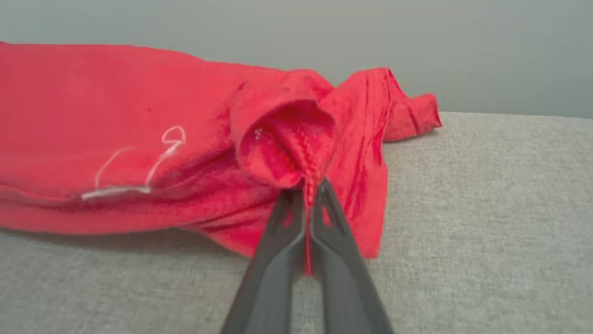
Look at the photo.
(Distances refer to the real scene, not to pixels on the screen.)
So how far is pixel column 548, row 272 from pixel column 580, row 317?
Roughly 0.020 meters
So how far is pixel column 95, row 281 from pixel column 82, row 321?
Roughly 0.017 meters
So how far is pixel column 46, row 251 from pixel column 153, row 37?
Roughly 0.328 meters
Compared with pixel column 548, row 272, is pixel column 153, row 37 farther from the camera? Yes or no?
Yes
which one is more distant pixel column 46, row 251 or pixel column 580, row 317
Pixel column 46, row 251
